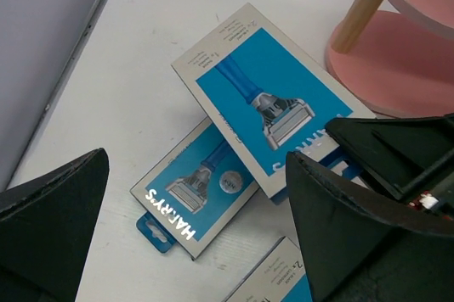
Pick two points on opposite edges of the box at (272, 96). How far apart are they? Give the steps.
Real span ≈ 10.8 cm
Opposite edges: (224, 135), (315, 62)
Apparent span = √((315 − 224)² + (135 − 62)²) = 117 px
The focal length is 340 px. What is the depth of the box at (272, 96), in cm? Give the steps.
Depth = focal length × real span ÷ apparent span = 340 × 10.8 ÷ 117 = 31.4 cm
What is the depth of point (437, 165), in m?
0.22
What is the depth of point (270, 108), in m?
0.31
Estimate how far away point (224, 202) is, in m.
0.40
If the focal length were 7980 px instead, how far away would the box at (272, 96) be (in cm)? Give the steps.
Depth = focal length × real span ÷ apparent span = 7980 × 10.8 ÷ 117 = 736.6 cm
